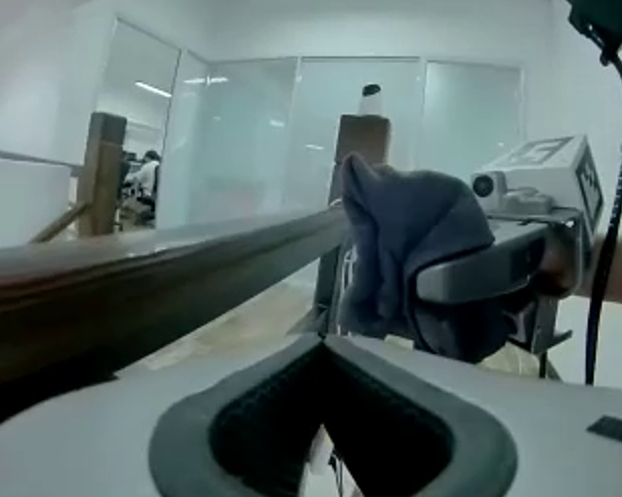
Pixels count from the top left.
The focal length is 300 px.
Can you see the cloth? Answer yes or no. Yes.
